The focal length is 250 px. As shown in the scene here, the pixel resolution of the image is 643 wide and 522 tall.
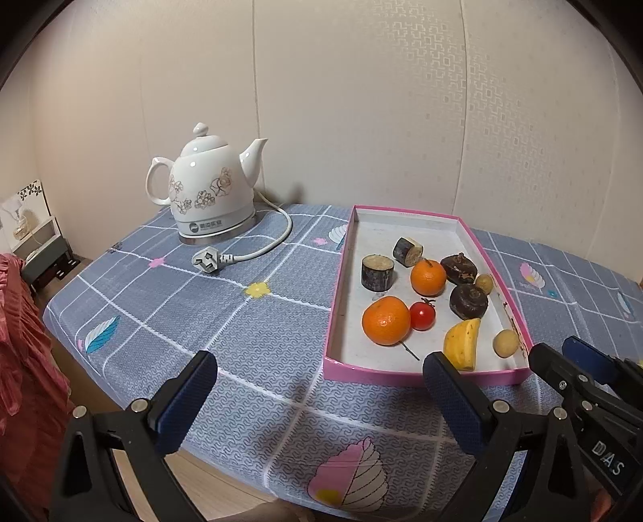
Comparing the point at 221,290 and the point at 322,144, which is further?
the point at 322,144

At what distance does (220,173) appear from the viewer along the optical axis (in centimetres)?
32.9

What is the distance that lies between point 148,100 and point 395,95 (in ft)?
2.097

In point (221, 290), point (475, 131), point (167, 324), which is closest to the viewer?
point (167, 324)

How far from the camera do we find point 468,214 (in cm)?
40.0

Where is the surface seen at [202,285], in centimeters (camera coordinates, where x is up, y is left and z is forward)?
(-0.7, 14.7, 28.7)

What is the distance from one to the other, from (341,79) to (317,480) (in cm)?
52.8

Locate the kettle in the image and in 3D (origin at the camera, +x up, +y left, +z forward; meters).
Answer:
[207,191], at (0.134, 0.168, 0.328)

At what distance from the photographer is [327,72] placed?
0.326 m

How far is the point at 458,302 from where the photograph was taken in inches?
8.60

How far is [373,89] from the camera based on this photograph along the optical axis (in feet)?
1.066

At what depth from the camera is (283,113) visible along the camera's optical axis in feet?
1.300

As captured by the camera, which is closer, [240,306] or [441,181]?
[240,306]

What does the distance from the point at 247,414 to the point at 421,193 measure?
43.9 centimetres

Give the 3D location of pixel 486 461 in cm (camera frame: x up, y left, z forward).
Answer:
(-4.7, -4.3, 4.0)

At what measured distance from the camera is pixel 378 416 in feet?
0.513

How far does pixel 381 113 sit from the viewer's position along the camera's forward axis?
13.76 inches

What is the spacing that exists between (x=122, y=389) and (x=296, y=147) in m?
0.477

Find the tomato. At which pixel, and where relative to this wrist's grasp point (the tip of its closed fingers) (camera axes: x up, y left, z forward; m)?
(422, 316), offset (0.002, -0.093, 0.077)
